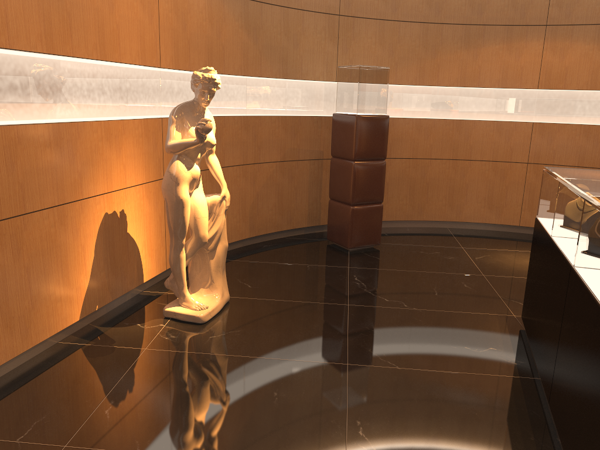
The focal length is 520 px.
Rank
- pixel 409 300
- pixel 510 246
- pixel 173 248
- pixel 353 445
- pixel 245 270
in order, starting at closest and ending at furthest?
pixel 353 445, pixel 173 248, pixel 409 300, pixel 245 270, pixel 510 246

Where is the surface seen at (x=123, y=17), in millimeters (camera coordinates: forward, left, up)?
(3750, 1271, 1499)

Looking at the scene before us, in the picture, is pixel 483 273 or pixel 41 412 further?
pixel 483 273

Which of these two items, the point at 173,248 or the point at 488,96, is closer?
the point at 173,248

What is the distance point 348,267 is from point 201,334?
201 cm

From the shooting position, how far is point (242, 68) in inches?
210

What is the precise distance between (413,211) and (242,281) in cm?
307

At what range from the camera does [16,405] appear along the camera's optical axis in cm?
278

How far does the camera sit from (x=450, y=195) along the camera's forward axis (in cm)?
691

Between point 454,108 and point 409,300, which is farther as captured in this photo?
point 454,108

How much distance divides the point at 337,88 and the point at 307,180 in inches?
46.1

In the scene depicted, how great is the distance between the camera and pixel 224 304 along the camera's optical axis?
13.6 ft

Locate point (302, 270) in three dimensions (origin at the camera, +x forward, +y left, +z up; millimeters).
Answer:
(5101, -26, -452)

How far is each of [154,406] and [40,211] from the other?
1.37m

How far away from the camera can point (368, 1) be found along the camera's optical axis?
613 cm

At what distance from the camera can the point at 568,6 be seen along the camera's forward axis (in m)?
6.15

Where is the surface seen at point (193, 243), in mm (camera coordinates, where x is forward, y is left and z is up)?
(3879, 798, -138)

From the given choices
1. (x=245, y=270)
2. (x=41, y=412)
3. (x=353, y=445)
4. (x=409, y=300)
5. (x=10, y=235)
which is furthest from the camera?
(x=245, y=270)

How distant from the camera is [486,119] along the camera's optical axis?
6654 mm

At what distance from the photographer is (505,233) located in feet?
22.5

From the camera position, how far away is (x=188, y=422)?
2680 millimetres

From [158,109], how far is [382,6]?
3.32 m

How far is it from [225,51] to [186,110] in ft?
5.63
